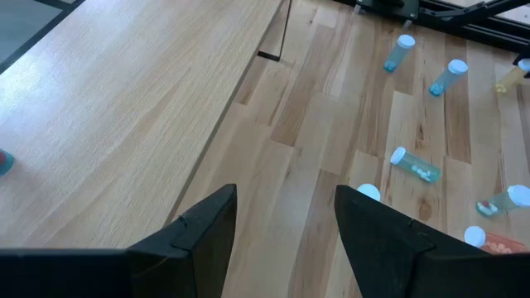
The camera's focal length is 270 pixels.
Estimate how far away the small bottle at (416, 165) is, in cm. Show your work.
Actual size ≈ 6.8 cm
Edge pixels: (393, 153), (438, 176)
Size in the image = √((438 − 393)² + (176 − 153)²) = 51 px
Distance = focal length × actual size ÷ size in the image = 270 × 6.8 ÷ 51 = 36.0 cm
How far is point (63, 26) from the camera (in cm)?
26.6
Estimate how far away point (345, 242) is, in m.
0.096
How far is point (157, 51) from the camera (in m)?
0.262
